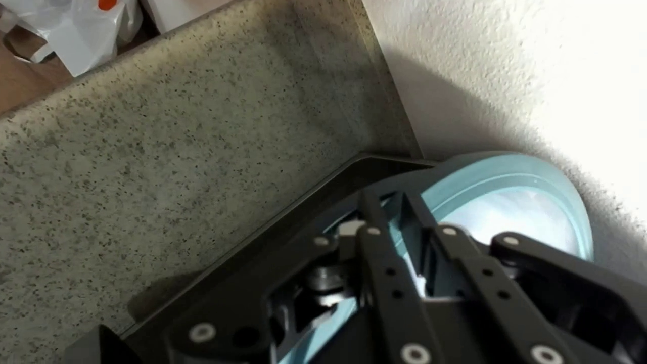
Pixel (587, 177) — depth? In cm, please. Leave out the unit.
31.5
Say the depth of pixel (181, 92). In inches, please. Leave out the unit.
15.2
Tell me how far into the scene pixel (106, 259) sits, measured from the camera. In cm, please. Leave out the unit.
37.3
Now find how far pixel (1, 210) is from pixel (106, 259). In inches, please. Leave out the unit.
3.8
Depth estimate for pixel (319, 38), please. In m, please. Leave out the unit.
0.453
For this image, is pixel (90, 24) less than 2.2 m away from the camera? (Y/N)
Y.
